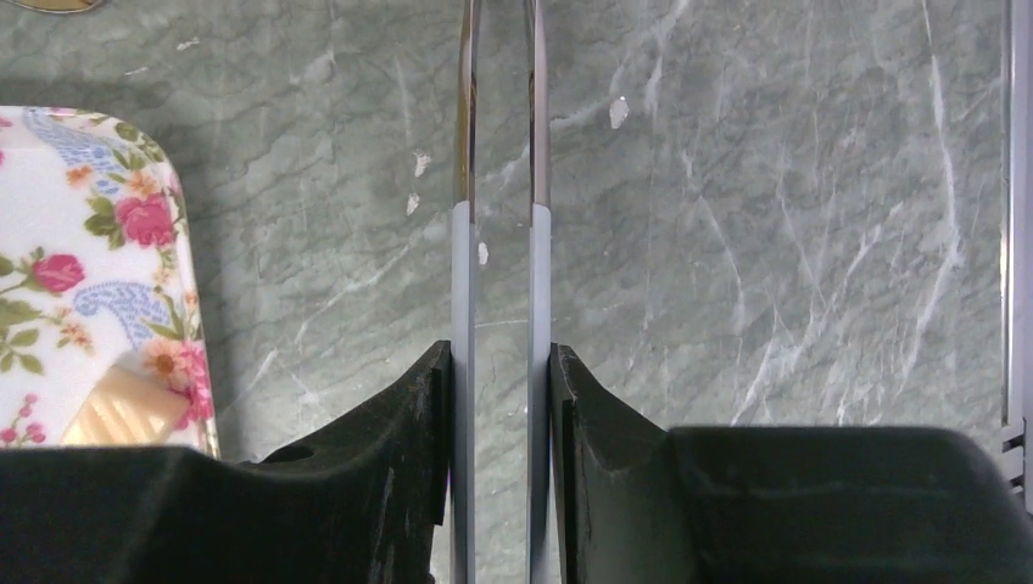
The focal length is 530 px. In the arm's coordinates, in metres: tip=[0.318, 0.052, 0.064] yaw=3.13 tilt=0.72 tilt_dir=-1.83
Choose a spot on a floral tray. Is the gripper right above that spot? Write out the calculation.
Floral tray: pixel (98, 288)
Where the gripper would land: (479, 311)
Gap right in the picture: about -0.124 m
Gap up in the picture: about 0.016 m
Picture right, in the arm's axes = (cos(yaw), sin(yaw)) = (cos(3.13), sin(3.13)) = (-1.000, 0.012)
Picture up, in the arm's axes = (-sin(yaw), cos(yaw)) = (-0.012, -1.000)
Move = gap right * picture right + gap up * picture up = -0.124 * (-1.000, 0.012) + 0.016 * (-0.012, -1.000) = (0.124, -0.017) m
Goal = tip + move = (0.318, 0.052) + (0.124, -0.017) = (0.442, 0.035) m
Length of the move = sqrt(0.124^2 + (-0.017)^2) = 0.125 m
Lined up (within 0.02 m)? 0.125 >= 0.02, so no
